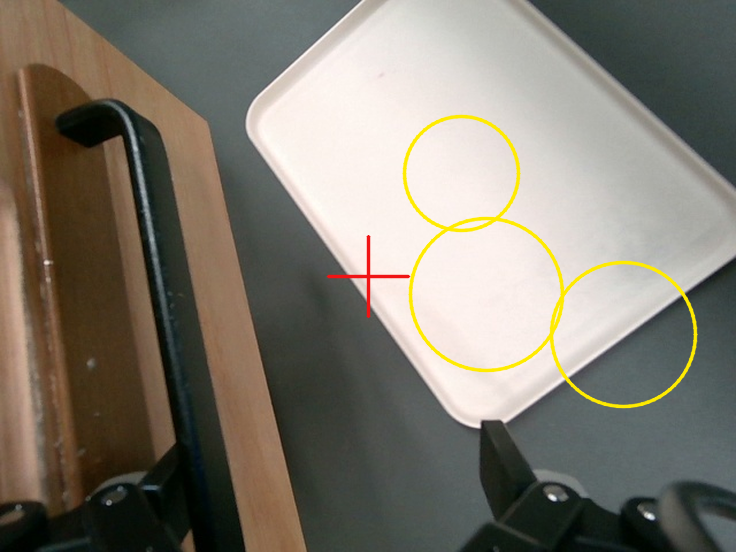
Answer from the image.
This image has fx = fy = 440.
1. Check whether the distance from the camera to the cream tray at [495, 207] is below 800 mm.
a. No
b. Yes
b
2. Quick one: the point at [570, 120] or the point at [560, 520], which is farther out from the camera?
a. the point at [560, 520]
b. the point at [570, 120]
b
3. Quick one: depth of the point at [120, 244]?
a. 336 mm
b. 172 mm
b
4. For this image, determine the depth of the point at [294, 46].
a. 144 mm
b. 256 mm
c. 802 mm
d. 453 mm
d
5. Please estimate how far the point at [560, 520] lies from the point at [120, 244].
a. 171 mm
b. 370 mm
a
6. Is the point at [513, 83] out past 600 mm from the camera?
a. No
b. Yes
a
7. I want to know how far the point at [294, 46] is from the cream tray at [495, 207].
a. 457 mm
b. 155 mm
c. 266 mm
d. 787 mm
c
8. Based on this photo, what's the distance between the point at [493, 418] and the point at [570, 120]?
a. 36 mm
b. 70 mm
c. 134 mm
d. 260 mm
d
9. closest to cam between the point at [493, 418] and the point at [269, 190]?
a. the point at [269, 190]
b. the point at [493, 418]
b
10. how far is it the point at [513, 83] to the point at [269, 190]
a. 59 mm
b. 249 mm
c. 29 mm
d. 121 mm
b
